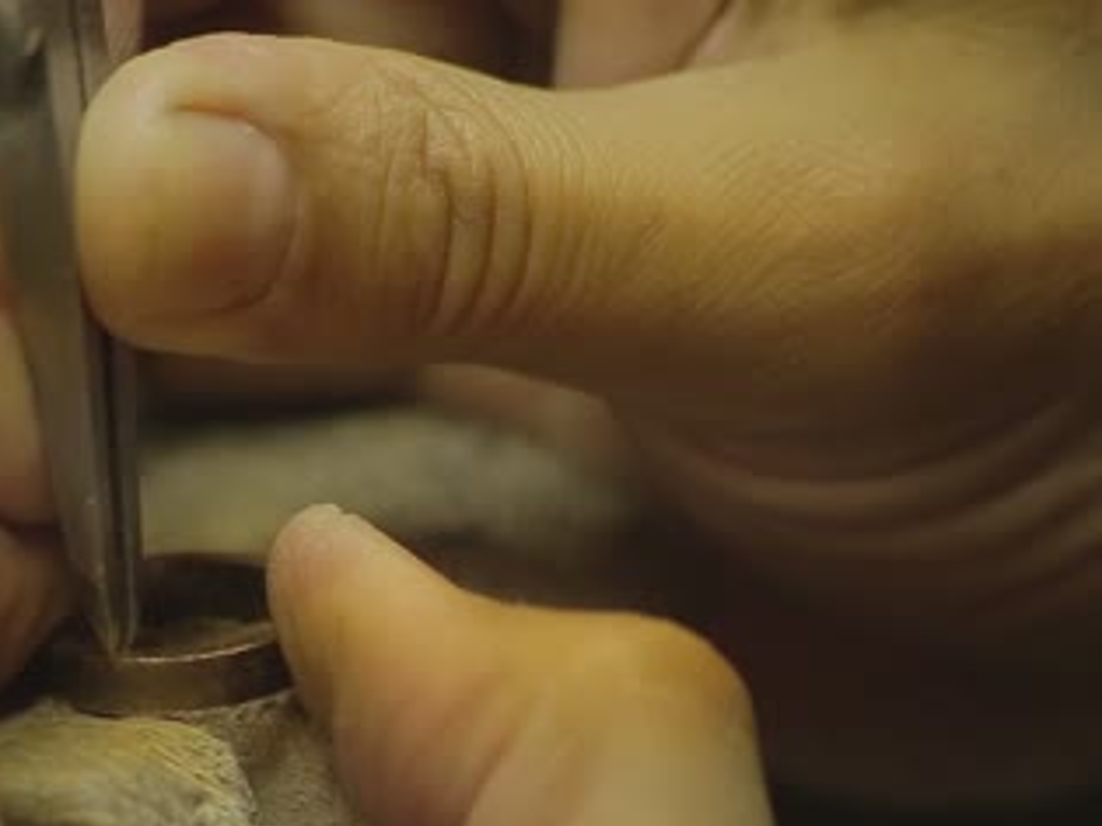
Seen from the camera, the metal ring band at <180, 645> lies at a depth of 25.8 centimetres.
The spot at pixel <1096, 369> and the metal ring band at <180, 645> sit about 7.3 centimetres from each other.
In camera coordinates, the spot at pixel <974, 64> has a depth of 26.0 centimetres.
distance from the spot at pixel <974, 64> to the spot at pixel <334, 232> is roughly 5.4 centimetres
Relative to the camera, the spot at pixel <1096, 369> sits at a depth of 27.1 centimetres.
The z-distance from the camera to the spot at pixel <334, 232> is 23.7 centimetres.
